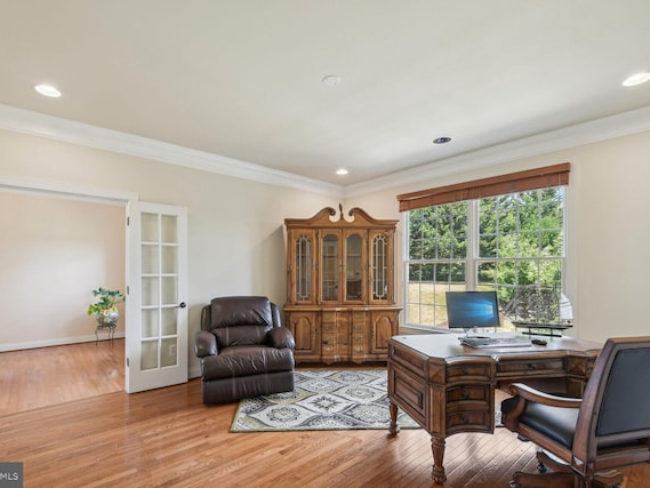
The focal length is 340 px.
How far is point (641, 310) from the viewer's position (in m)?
3.07

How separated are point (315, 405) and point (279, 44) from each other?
118 inches

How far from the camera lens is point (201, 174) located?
4164mm

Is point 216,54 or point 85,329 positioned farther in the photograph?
point 85,329

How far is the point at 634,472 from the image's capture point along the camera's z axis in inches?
92.3

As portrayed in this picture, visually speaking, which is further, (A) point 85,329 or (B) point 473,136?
(A) point 85,329

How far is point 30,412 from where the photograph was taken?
298 cm

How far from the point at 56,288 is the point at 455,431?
655 cm

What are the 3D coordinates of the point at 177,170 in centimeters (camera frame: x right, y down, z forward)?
(-175, -86, 396)

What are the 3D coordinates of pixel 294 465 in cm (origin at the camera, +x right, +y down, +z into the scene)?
(-21, 149, 228)

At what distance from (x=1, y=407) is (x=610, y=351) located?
467 centimetres

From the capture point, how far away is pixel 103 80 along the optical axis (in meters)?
2.44

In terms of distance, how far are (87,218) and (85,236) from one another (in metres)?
0.32

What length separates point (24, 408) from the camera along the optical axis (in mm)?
3046

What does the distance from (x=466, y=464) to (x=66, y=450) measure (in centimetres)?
282

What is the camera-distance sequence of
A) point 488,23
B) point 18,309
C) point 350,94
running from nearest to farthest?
point 488,23 < point 350,94 < point 18,309

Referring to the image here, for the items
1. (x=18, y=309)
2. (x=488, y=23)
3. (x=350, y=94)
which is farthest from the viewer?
(x=18, y=309)

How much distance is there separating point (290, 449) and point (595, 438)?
182 cm

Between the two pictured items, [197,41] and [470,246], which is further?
[470,246]

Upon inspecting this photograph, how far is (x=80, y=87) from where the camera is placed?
252cm

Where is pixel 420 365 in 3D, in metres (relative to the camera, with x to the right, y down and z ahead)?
(0.61, 0.78, 2.23)

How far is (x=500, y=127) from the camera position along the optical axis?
3.41m

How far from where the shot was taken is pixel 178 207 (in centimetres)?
382
